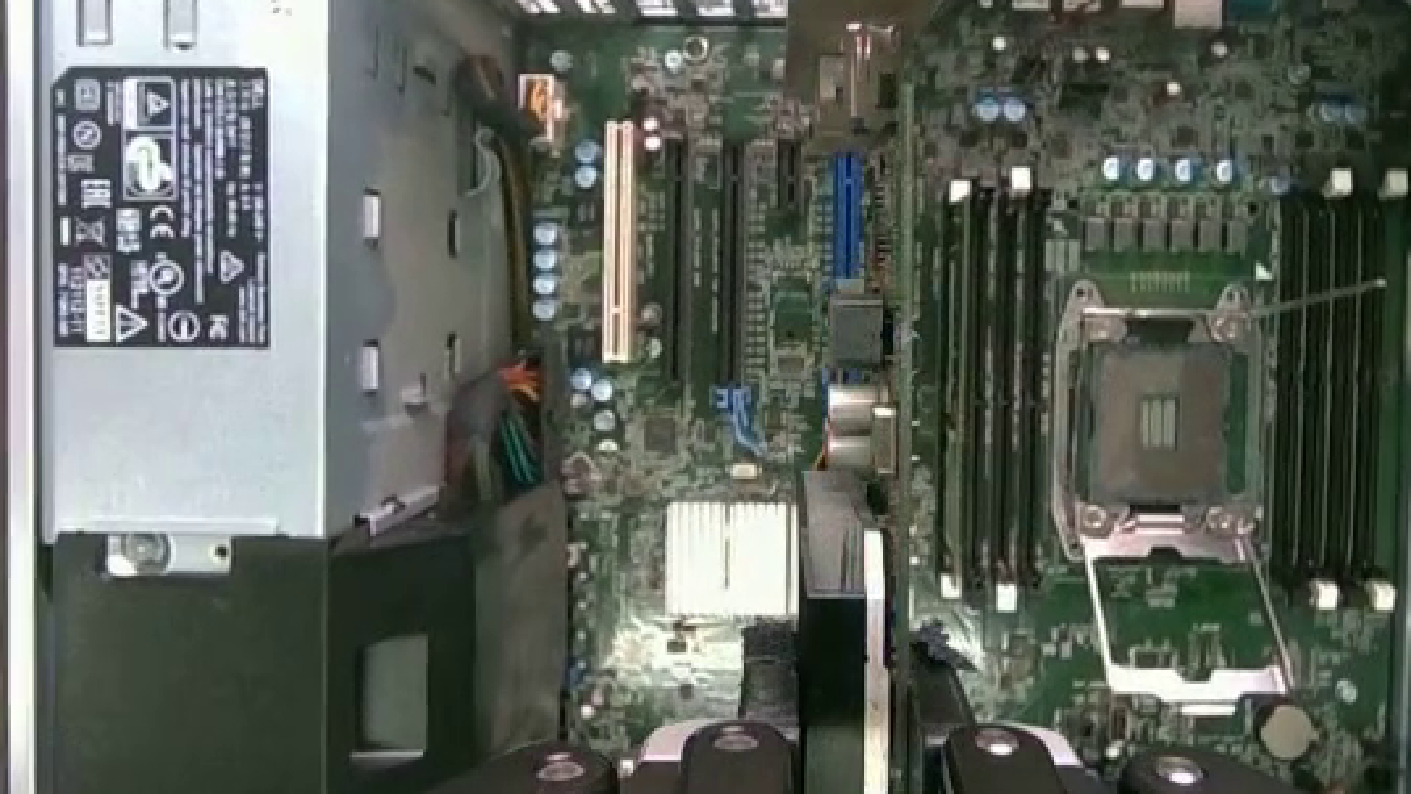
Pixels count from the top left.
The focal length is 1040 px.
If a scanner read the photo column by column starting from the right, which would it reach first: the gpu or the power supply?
the gpu
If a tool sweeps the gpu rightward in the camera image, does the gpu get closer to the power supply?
no
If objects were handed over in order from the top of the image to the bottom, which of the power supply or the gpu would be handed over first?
the power supply
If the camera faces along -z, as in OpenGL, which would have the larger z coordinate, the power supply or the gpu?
the gpu
